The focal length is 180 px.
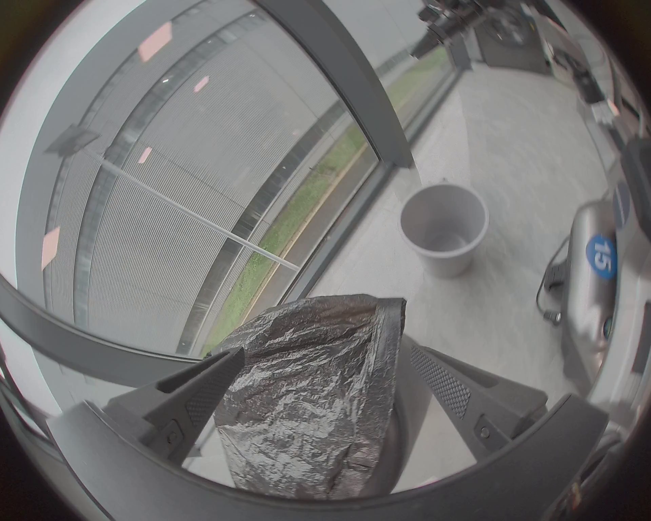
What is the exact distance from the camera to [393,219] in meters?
0.73

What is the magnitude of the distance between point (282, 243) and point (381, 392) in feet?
2.28

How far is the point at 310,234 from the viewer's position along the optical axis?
2.683ft

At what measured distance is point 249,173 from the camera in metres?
0.55

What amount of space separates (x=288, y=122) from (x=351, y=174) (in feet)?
1.25

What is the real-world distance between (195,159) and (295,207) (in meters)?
0.42

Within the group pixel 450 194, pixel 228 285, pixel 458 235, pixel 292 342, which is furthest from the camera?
pixel 228 285

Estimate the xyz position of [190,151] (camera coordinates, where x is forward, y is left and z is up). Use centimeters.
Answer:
(40.7, 42.1, 34.1)

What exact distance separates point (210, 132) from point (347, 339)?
0.67m

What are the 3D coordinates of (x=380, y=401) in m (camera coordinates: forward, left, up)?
(0.131, -0.050, -0.128)

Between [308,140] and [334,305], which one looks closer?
[334,305]

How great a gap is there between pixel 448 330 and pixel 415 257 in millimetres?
283

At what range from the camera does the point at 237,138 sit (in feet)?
1.55

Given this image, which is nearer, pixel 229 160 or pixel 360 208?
pixel 229 160

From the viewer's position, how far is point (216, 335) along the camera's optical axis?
73.8cm

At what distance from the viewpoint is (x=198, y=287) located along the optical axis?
605 mm

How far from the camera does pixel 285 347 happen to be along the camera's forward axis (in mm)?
185

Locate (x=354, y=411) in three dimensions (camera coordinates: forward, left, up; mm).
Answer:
(135, -28, -143)

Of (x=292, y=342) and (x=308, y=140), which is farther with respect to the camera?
(x=308, y=140)

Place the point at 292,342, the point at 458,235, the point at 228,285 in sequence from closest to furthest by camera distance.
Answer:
the point at 292,342 < the point at 458,235 < the point at 228,285

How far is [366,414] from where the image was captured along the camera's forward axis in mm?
129

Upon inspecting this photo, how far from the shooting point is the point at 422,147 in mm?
773

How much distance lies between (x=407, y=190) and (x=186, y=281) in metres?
1.02
